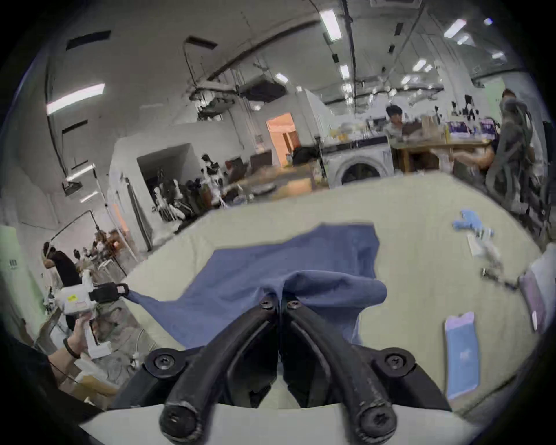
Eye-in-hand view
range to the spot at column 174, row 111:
481.6 cm.
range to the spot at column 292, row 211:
89.2 cm.
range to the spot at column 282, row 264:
47.6 cm.
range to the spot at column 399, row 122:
145.4 cm.
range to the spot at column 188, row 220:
294.0 cm.
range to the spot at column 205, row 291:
46.2 cm.
